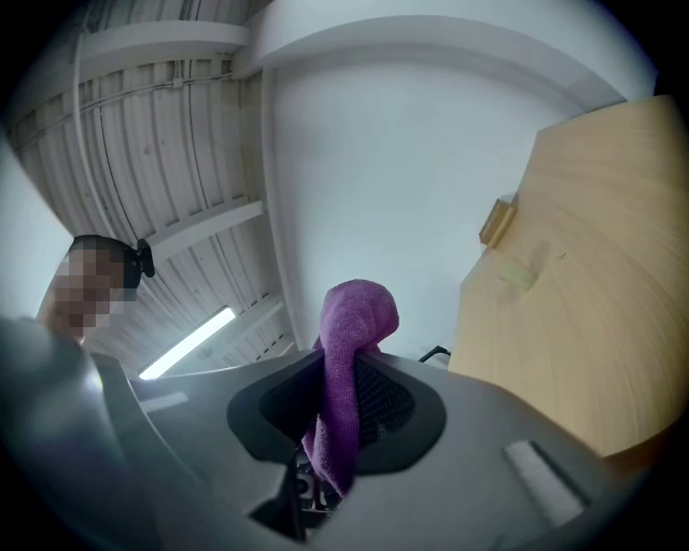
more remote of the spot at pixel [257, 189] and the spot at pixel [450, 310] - the spot at pixel [257, 189]
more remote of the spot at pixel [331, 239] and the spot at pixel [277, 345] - the spot at pixel [277, 345]
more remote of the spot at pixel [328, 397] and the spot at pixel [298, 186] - the spot at pixel [298, 186]
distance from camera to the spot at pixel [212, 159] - 1.07 metres
